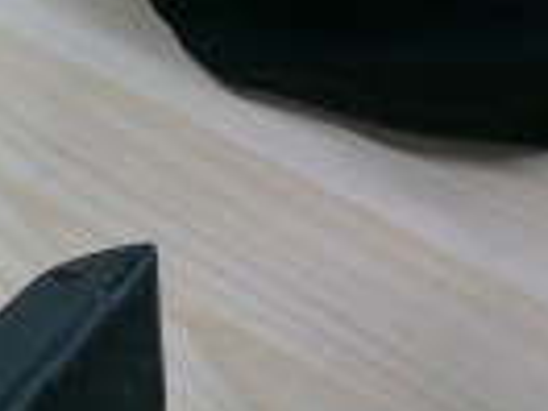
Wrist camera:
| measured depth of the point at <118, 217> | 0.190m |
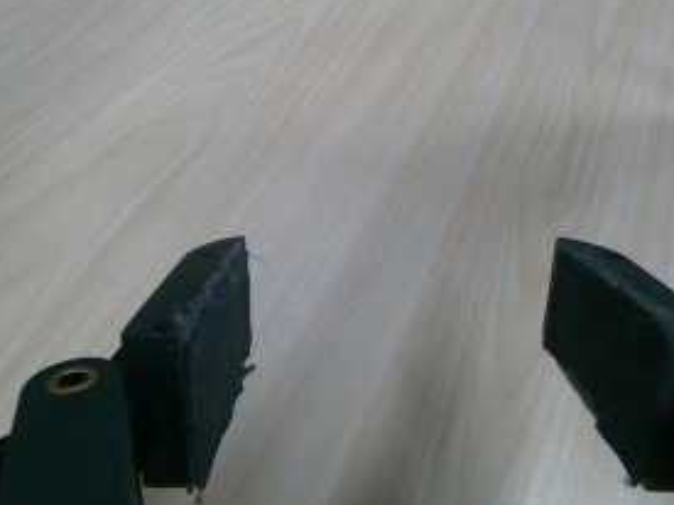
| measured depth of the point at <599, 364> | 0.084m |
